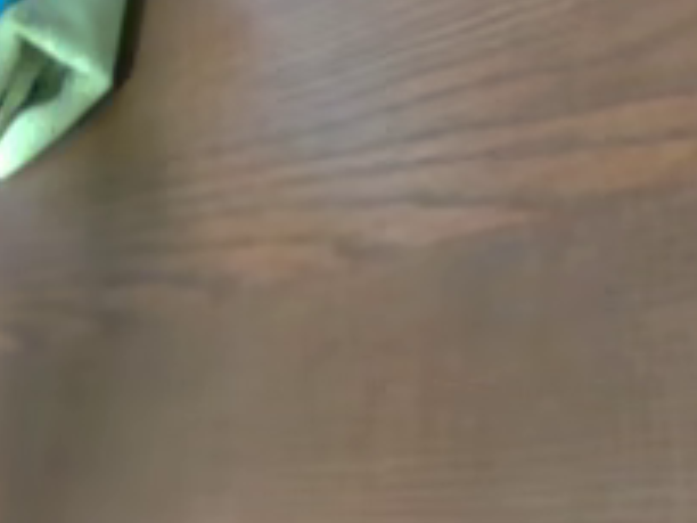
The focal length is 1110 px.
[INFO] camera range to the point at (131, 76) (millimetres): 625
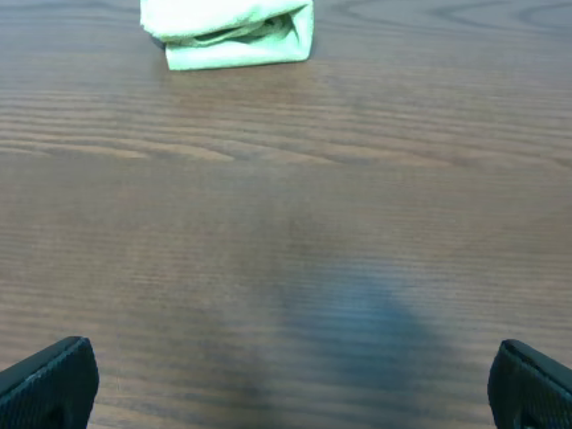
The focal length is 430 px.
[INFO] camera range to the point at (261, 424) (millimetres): 199
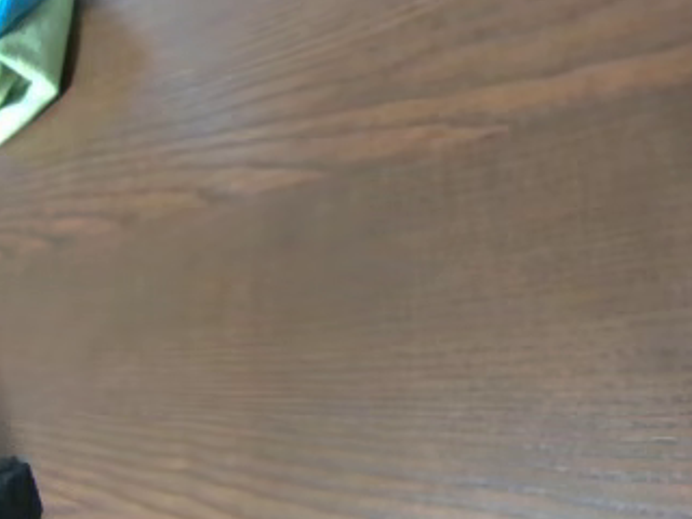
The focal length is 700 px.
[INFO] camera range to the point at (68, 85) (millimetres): 585
